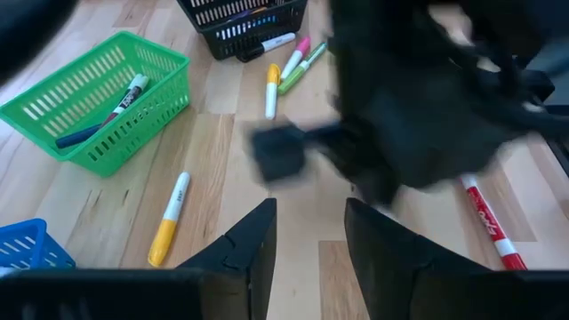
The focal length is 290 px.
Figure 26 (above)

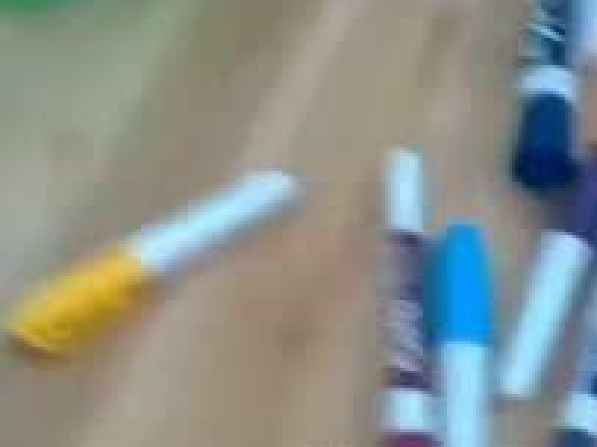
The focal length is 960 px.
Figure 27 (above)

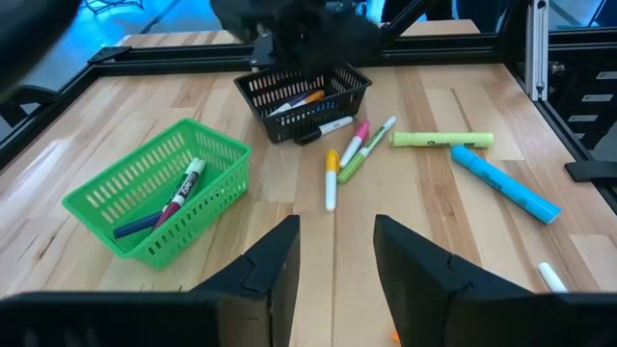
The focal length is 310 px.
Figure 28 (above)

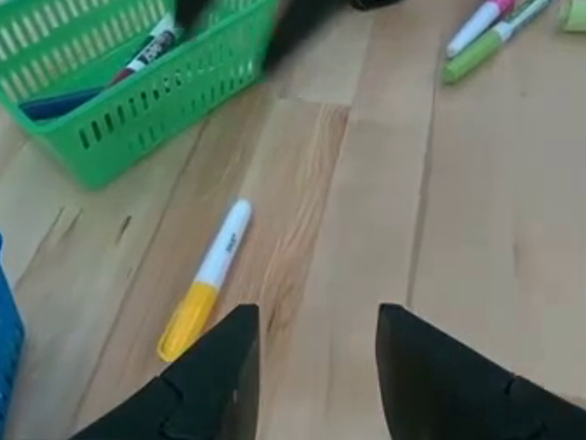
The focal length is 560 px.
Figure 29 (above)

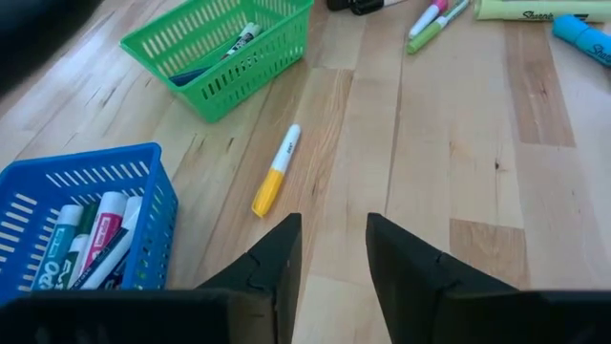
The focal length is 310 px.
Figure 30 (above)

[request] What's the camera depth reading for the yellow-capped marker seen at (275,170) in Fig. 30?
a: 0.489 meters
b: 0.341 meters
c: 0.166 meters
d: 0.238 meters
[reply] d
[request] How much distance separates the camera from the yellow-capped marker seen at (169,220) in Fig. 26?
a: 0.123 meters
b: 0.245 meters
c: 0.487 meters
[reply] b
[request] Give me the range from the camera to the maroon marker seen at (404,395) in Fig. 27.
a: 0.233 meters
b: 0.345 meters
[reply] a
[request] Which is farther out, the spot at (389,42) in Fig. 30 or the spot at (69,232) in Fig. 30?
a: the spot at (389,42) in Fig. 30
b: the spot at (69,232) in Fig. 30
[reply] a
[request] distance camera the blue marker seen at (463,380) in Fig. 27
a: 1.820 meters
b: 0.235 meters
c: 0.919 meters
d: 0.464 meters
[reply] b
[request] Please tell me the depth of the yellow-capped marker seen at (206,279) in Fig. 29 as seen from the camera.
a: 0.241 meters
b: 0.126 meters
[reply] a
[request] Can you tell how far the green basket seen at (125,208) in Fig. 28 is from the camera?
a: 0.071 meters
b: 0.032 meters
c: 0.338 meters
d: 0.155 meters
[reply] c
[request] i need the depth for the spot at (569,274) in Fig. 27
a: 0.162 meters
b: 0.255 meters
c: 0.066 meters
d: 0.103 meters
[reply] b
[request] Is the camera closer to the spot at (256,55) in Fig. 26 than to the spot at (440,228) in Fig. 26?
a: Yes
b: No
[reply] b
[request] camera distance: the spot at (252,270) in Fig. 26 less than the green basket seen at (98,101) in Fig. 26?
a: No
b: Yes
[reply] b
